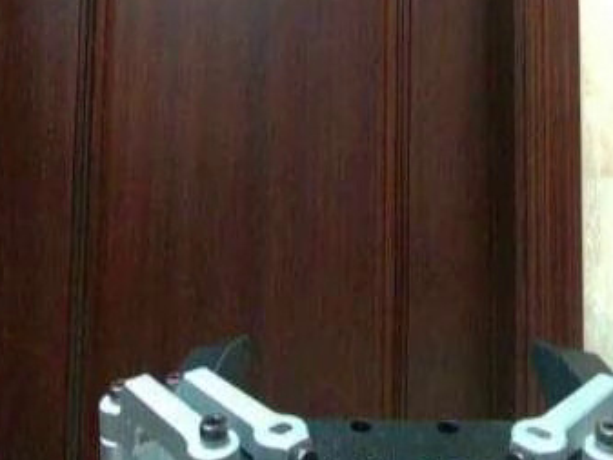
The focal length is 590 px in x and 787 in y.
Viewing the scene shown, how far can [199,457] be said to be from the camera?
0.465ft

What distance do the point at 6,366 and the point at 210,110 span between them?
0.352 m

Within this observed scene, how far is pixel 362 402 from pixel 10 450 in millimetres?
447

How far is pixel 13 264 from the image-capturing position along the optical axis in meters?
0.797

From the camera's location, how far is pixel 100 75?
31.36 inches

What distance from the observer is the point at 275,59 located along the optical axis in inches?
31.17

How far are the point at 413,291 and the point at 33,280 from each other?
49.1 centimetres

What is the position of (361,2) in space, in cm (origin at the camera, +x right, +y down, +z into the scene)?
(7.6, -23.3, 78.7)

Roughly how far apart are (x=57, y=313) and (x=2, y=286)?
7.2cm

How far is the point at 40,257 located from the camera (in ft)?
2.617

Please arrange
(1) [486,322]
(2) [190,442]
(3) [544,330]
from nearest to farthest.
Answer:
(2) [190,442], (3) [544,330], (1) [486,322]

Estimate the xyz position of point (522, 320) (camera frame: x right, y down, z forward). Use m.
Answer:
(0.254, 0.079, 0.679)

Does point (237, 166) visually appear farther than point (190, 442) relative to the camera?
Yes

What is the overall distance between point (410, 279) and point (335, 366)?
130mm

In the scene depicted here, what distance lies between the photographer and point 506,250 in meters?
0.712

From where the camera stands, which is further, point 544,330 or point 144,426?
point 544,330

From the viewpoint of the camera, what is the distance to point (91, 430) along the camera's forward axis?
799mm

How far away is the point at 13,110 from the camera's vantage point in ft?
2.611

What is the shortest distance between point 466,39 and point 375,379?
365mm

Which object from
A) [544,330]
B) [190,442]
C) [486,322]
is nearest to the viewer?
[190,442]

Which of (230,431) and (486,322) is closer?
(230,431)

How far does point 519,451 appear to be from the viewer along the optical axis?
0.125 meters

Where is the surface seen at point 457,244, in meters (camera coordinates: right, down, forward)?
(0.204, 0.014, 0.782)
